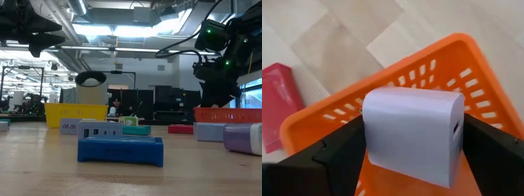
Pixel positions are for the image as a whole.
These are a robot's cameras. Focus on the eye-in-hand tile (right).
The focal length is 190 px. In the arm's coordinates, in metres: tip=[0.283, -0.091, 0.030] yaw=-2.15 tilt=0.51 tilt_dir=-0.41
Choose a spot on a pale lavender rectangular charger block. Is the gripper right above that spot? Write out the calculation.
Pale lavender rectangular charger block: at (413, 134)
Where the gripper would land: (416, 123)
Offset right in the image ≈ -0.001 m
Offset up in the image ≈ -0.004 m
Image right, in the arm's axes = (cos(yaw), sin(yaw)) = (cos(-2.15), sin(-2.15)) = (-0.547, -0.837)
Image up, in the arm's axes = (-sin(yaw), cos(yaw)) = (0.837, -0.547)
Move = offset right × image right + offset up × image up = -0.001 × (-0.547, -0.837) + (-0.004) × (0.837, -0.547) = (-0.003, 0.003) m
Target = tip + move = (0.283, -0.091) + (-0.003, 0.003) = (0.280, -0.088) m
Length of the move = √((-0.003)² + 0.003²) = 0.004 m
Lined up (within 0.02 m)? 0.004 < 0.02, so yes
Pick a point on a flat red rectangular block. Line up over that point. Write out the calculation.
Flat red rectangular block: at (270, 104)
Where the gripper would land: (416, 123)
Offset right in the image ≈ -0.109 m
Offset up in the image ≈ 0.013 m
Image right, in the arm's axes = (cos(yaw), sin(yaw)) = (cos(-2.15), sin(-2.15)) = (-0.547, -0.837)
Image up, in the arm's axes = (-sin(yaw), cos(yaw)) = (0.837, -0.547)
Move = offset right × image right + offset up × image up = -0.109 × (-0.547, -0.837) + 0.013 × (0.837, -0.547) = (0.071, 0.084) m
Target = tip + move = (0.283, -0.091) + (0.071, 0.084) = (0.354, -0.007) m
Length of the move = √(0.071² + 0.084²) = 0.110 m
Lined up before the move (within 0.02 m)? 0.110 ≥ 0.02, so no
